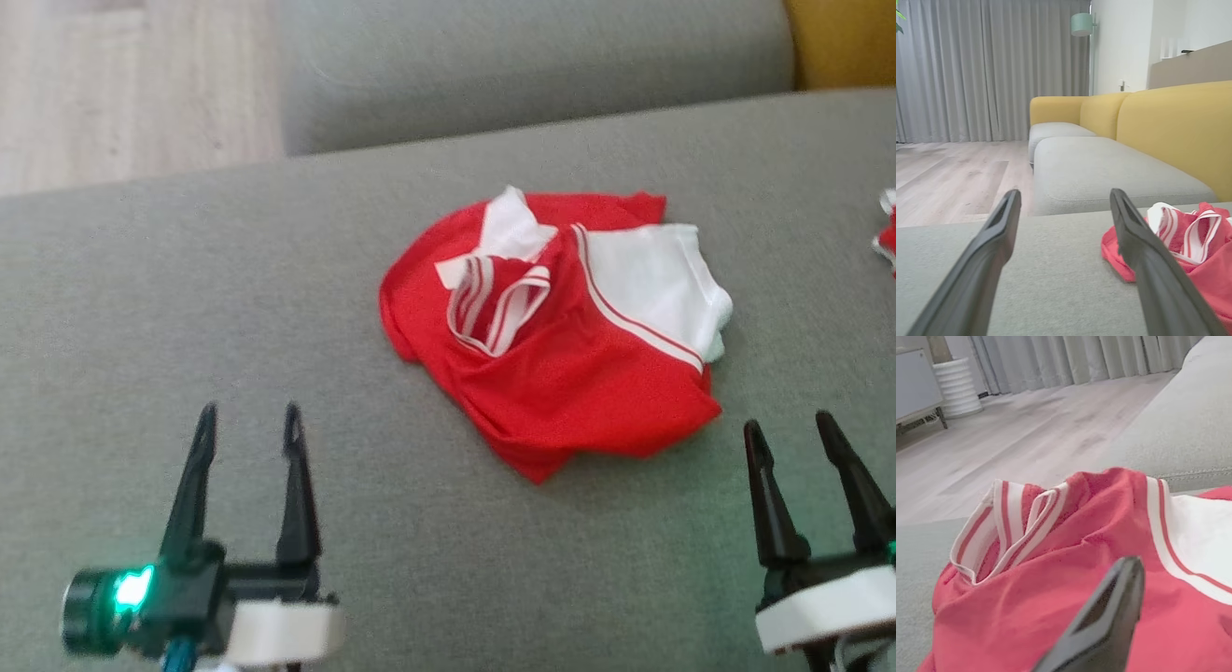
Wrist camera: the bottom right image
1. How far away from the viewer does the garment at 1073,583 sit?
It's roughly 25.8 cm from the lens.
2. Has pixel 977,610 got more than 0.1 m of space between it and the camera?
Yes
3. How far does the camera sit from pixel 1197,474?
It's about 60.3 cm away.
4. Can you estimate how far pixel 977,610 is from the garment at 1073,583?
approx 5.1 cm
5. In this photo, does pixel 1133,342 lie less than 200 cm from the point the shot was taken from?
No
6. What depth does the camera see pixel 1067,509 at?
The depth is 27.6 cm.
